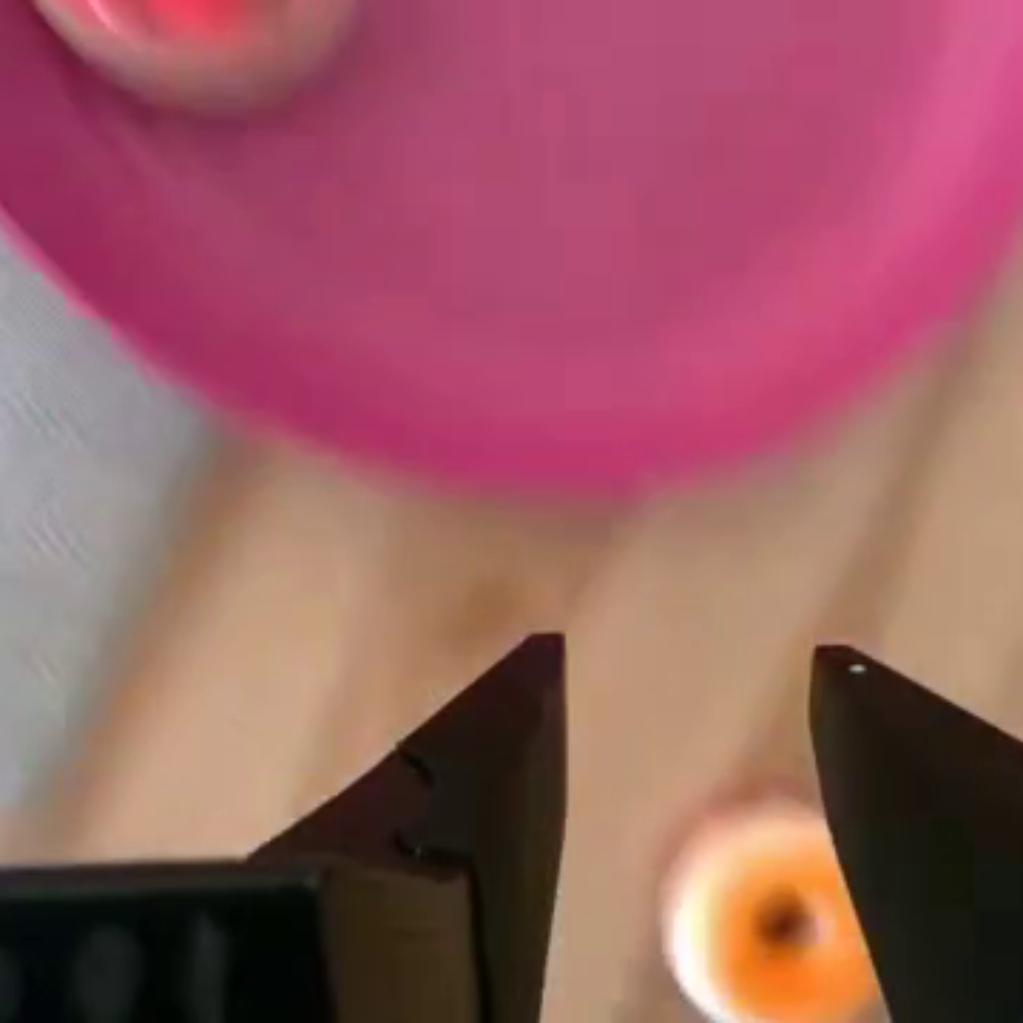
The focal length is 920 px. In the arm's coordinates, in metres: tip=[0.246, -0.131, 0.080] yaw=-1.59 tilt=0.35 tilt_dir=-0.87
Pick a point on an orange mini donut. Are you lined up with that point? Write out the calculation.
Orange mini donut: pixel (760, 922)
Spot straight below the gripper: (552, 561)
Gap right in the picture ≈ 0.044 m
Gap up in the picture ≈ -0.083 m
Picture right, in the arm's axes = (cos(yaw), sin(yaw)) = (cos(-1.59), sin(-1.59)) = (-0.019, -1.000)
Picture up, in the arm's axes = (-sin(yaw), cos(yaw)) = (1.000, -0.019)
Move = gap right × picture right + gap up × picture up = 0.044 × (-0.019, -1.000) + (-0.083) × (1.000, -0.019) = (-0.084, -0.042) m
Target = tip + move = (0.246, -0.131) + (-0.084, -0.042) = (0.162, -0.173) m
Length of the move = √((-0.084)² + (-0.042)²) = 0.094 m
Lined up (within 0.02 m)? 0.094 ≥ 0.02, so no
